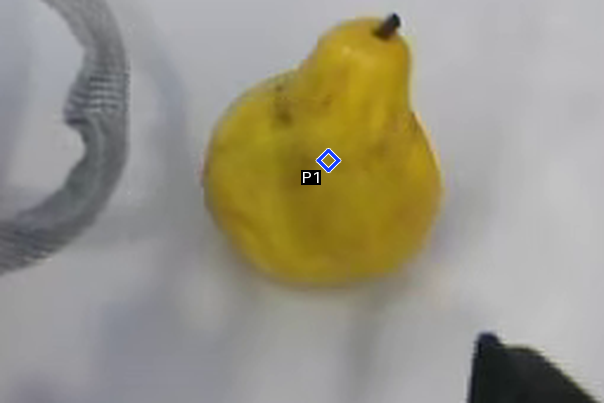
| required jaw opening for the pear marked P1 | 7.0 centimeters |
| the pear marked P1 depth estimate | 33.7 centimeters |
